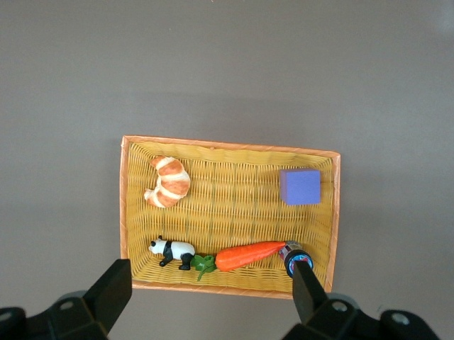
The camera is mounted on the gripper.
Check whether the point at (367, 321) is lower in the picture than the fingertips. Yes.
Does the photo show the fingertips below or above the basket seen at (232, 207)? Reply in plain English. The fingertips appear below the basket seen at (232, 207) in the photo.
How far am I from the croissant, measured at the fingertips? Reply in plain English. I'd put it at 13.9 inches.
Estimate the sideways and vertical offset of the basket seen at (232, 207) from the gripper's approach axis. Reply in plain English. It's 0.6 inches right and 1.6 inches down in the gripper's frame.
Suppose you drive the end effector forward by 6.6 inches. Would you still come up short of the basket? yes
